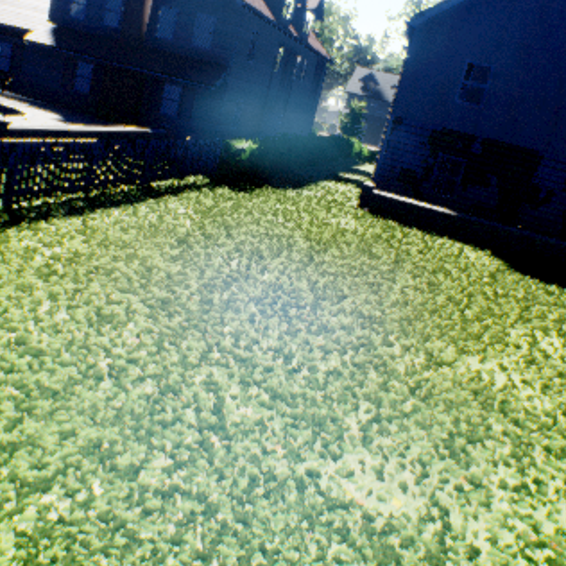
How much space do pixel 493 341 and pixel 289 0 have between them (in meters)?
27.8

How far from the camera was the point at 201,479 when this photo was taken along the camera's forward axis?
508 centimetres

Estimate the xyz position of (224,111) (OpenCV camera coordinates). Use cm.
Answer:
(-285, -849, 2723)

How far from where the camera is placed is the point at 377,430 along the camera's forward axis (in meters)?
6.43

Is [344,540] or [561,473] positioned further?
[561,473]

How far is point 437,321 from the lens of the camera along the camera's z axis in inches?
407

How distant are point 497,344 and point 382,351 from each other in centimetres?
278

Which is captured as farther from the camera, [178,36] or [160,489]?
[178,36]

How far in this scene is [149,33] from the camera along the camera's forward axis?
2648 cm

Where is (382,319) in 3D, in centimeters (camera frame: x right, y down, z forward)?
(165, 54, 968)

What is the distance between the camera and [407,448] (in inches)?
246

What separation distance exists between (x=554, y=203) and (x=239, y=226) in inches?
510

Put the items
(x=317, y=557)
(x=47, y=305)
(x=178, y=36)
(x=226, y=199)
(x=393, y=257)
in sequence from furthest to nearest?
(x=178, y=36) > (x=226, y=199) > (x=393, y=257) > (x=47, y=305) > (x=317, y=557)

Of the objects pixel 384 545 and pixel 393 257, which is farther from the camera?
pixel 393 257

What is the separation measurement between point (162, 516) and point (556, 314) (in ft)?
36.8

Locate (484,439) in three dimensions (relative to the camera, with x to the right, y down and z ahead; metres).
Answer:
(2.31, 1.74, 6.91)

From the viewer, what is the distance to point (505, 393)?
322 inches

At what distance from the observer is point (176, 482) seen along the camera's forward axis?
16.0 feet

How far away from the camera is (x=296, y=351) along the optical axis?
7.84m

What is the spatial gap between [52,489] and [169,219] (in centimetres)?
875

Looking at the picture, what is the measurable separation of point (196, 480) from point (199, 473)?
0.12m

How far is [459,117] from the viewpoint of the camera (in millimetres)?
20529

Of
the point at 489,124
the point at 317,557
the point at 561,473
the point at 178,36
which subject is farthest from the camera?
the point at 178,36
